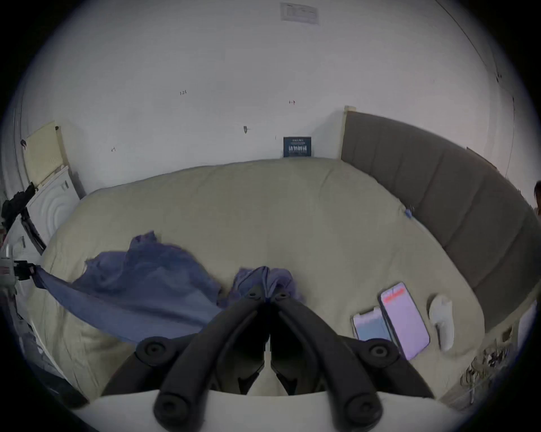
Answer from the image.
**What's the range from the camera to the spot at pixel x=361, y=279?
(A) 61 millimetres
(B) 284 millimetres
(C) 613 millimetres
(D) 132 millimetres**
(B)

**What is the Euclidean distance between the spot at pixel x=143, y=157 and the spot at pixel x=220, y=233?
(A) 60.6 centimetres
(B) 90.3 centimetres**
(B)

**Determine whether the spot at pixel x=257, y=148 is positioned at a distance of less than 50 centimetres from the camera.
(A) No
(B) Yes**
(A)

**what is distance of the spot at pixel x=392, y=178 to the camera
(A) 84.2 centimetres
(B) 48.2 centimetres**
(B)

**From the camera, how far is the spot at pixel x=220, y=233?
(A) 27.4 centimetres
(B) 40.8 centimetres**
(B)

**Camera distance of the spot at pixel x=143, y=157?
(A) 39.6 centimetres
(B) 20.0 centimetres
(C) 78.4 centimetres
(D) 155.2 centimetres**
(C)

